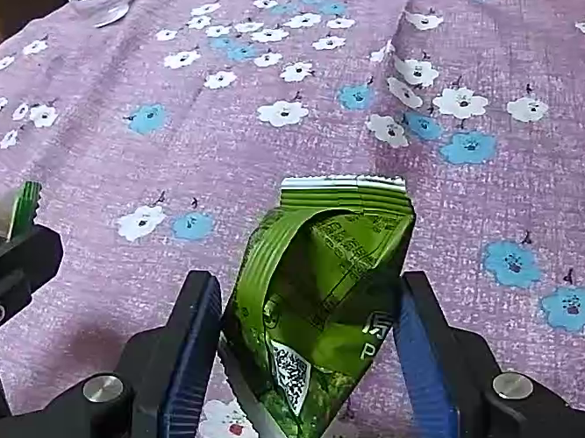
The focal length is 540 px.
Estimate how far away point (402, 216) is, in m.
0.116
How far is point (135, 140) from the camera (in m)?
0.303
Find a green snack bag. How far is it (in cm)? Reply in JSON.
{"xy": [320, 315], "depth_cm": 11.0}
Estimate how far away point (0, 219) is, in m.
0.154
